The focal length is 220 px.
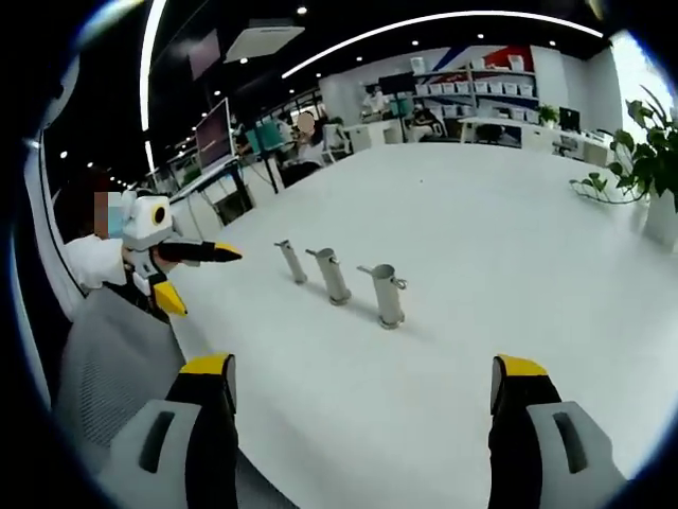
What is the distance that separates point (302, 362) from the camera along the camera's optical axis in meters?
0.199

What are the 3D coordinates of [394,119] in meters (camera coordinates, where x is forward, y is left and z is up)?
(3.518, -0.768, 2.575)

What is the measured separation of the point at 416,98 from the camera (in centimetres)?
432.7

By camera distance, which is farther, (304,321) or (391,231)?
(391,231)

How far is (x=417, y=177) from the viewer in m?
0.542

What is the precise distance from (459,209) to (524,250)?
0.499ft

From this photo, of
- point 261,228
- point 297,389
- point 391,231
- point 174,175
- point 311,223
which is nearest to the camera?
point 297,389

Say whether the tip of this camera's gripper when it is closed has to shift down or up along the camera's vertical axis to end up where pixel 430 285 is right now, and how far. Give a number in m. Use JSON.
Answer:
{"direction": "up", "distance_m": 0.032}

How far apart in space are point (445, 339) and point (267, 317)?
0.205 metres

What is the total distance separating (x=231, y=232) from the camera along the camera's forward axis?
1.794 feet

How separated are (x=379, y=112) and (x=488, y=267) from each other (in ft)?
15.295

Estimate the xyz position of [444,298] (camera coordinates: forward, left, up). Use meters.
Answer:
(0.222, -0.097, -0.041)

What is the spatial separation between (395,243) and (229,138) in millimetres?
711

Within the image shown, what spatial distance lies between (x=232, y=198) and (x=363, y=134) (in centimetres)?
221.4

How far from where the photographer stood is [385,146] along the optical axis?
3.354 ft

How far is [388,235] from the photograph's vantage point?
344 millimetres

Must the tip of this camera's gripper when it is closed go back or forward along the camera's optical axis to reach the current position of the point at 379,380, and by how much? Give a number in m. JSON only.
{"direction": "forward", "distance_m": 0.043}

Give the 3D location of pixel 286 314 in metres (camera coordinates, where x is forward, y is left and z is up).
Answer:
(0.257, 0.080, -0.066)

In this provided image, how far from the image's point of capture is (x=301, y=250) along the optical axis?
37.1 cm

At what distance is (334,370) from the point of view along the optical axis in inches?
7.29

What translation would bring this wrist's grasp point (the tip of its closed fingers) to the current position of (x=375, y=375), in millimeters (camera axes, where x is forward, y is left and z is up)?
(47, -15, -37)

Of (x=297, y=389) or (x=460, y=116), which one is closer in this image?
(x=297, y=389)

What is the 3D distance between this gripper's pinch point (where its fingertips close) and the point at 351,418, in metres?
0.066

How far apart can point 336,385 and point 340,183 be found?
563mm

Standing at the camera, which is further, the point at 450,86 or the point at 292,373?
the point at 450,86

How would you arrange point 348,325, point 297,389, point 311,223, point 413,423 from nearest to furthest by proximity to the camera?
point 413,423, point 297,389, point 348,325, point 311,223

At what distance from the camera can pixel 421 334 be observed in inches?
7.67
